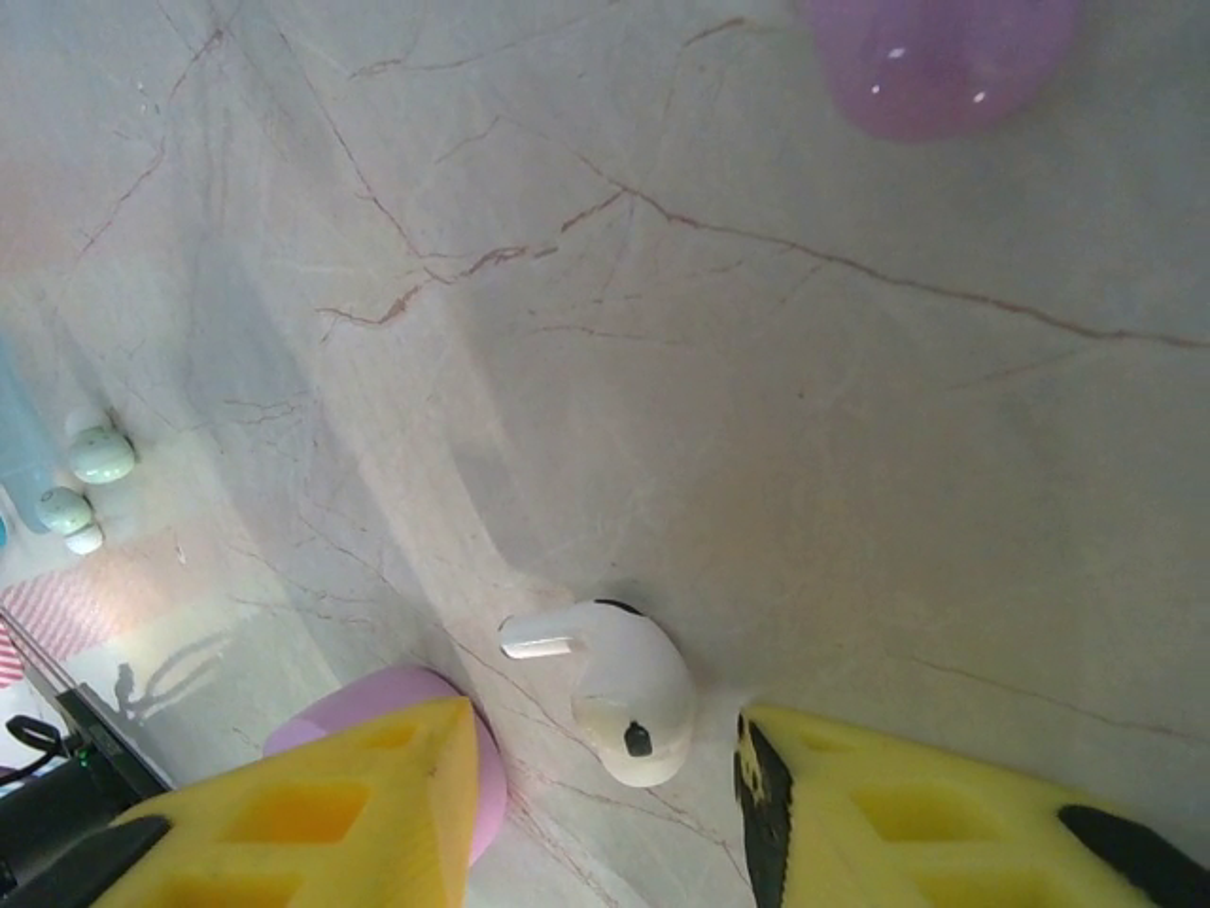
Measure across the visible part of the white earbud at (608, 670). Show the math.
True size ≈ 2.6 cm
Edges: (555, 609), (685, 757)
Apparent size = √((685 − 555)² + (757 − 609)²) = 197 px
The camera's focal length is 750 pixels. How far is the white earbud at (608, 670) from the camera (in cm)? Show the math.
Distance = focal length × true size ÷ apparent size = 750 × 2.6 ÷ 197 = 9.9 cm
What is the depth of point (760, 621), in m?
0.084
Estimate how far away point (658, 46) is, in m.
0.069
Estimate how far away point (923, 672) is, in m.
0.073
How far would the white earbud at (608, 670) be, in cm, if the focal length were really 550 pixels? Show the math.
Distance = focal length × true size ÷ apparent size = 550 × 2.6 ÷ 197 = 7.3 cm
